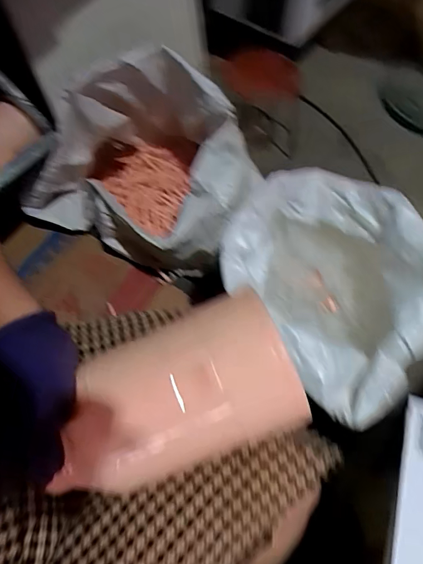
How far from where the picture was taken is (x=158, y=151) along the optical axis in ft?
3.739

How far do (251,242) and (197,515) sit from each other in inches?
18.14

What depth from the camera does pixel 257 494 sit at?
406 mm

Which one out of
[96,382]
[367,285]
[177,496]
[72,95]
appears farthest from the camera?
[72,95]

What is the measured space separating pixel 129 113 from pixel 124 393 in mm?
820

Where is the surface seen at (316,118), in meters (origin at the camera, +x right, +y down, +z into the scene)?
(0.371, -0.578, 1.538)

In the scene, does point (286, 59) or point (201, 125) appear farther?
point (286, 59)

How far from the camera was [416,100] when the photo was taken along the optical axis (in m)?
1.441

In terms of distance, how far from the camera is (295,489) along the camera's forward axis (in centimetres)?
41.3

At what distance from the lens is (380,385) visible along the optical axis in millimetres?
632

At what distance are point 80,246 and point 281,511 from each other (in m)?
0.829

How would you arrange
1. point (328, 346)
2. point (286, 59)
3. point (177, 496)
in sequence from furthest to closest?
point (286, 59)
point (328, 346)
point (177, 496)

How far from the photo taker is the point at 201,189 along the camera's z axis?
0.876 metres

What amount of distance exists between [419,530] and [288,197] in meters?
0.551

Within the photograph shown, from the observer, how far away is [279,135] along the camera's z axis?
59.19 inches

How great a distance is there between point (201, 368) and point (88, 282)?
0.695 meters

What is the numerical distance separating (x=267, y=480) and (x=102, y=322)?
25.8 cm

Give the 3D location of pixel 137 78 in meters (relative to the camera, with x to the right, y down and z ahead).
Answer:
(-0.152, -0.421, 0.897)

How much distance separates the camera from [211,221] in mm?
904

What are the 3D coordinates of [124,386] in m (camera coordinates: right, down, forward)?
(-0.074, 0.089, 0.367)

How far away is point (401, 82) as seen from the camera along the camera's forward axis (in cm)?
141.5

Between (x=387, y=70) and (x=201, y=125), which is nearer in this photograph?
(x=201, y=125)

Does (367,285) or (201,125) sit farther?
(201,125)
